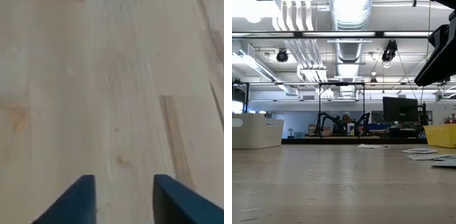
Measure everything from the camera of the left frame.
<question>Seen from the camera, which is farther off, the wooden counter seen at (21, 78) or pixel (188, 73)? Tell me briefly.</question>
<answer>Pixel (188, 73), by depth.</answer>
<question>How distant is pixel (131, 96) from the wooden counter seen at (21, 78)? [centimetres] Tell me briefly.</question>
<answer>Somewhere around 7.2 centimetres.</answer>
<question>What distance separates pixel (130, 188) from the camera? [centimetres] Answer in a sentence.</question>
<answer>That's 21.3 centimetres.</answer>
<question>Length of the straight line joining pixel (130, 17) and pixel (43, 99)? [centimetres] Answer in a sentence.</question>
<answer>I'd say 10.2 centimetres.</answer>
